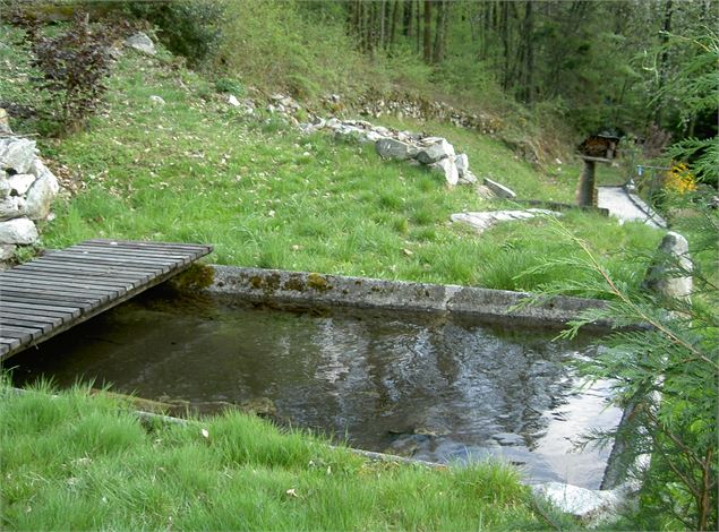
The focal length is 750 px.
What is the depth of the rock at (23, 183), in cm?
791.4
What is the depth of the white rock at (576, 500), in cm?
322.7
